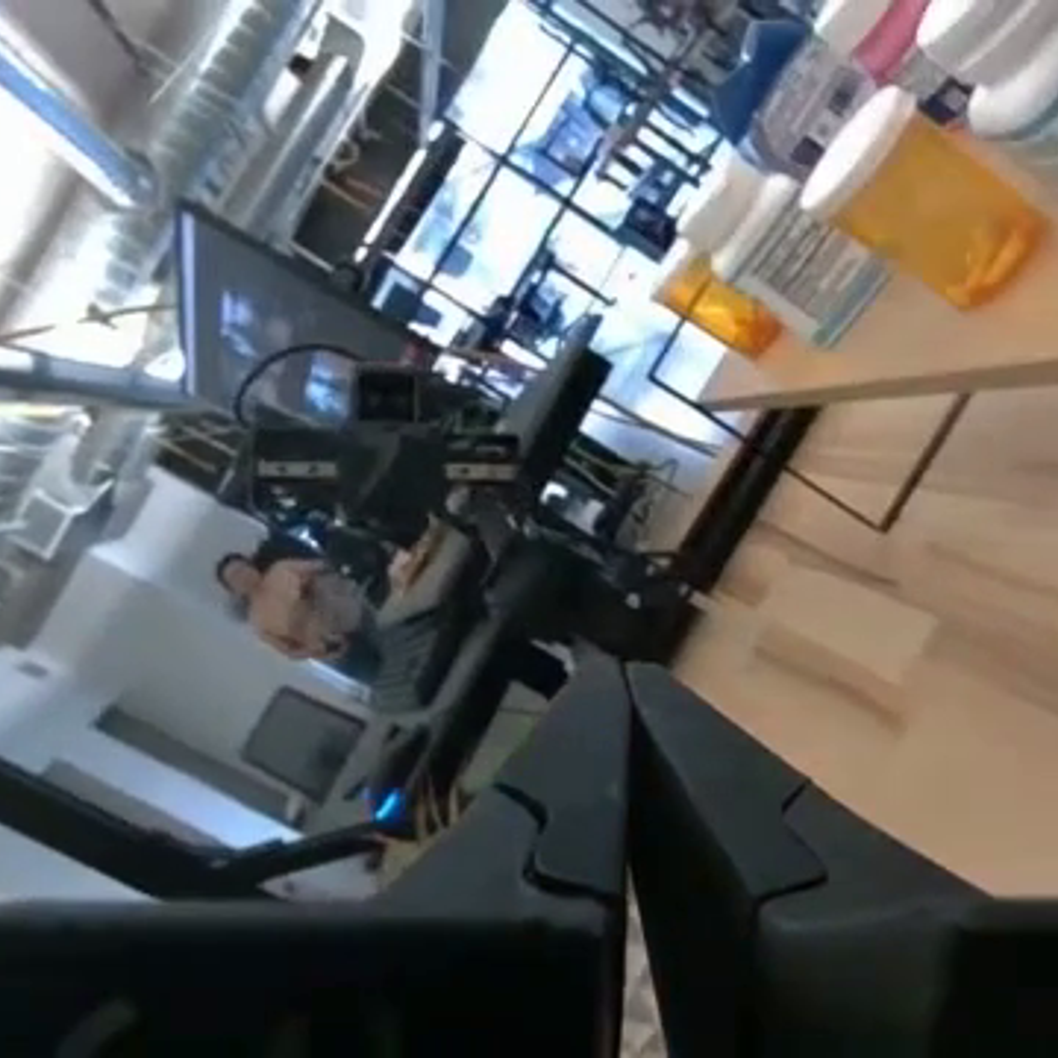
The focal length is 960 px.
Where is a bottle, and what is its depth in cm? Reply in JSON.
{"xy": [894, 186], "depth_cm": 29.4}
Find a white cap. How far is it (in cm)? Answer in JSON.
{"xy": [871, 133], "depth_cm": 29.2}
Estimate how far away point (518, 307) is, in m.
4.59
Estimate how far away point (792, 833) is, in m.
0.07
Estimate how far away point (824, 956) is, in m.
0.05
